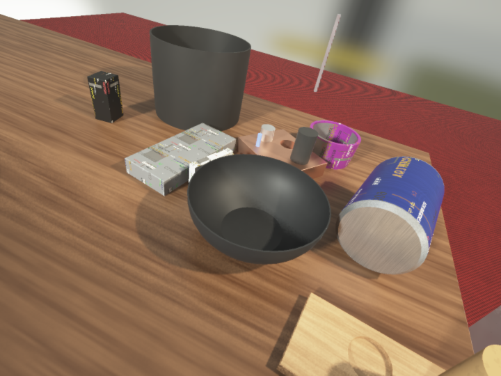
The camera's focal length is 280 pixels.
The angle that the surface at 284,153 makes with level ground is 0 deg.
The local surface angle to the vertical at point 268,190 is 45 deg.
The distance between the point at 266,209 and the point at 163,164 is 5 in.
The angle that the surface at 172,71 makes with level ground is 89 deg.
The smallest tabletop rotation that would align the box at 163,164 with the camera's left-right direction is 57 deg.
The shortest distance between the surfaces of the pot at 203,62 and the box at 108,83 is 2 in.
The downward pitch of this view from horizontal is 38 deg.
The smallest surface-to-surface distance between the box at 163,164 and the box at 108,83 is 4 in.
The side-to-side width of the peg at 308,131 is 1 in.
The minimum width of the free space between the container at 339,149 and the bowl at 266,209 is 4 in.
